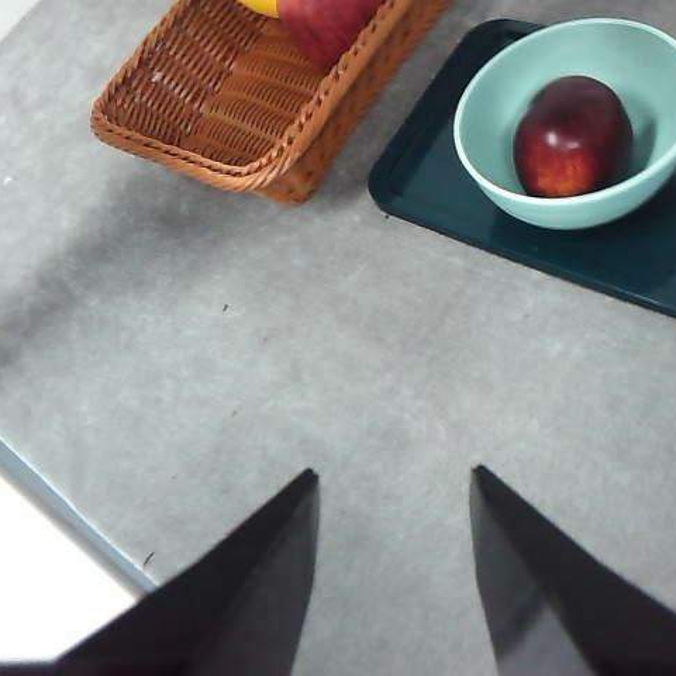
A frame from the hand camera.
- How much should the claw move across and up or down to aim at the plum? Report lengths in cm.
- 8.9 centimetres right, 5.0 centimetres up.
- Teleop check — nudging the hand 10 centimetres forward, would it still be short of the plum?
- Yes.
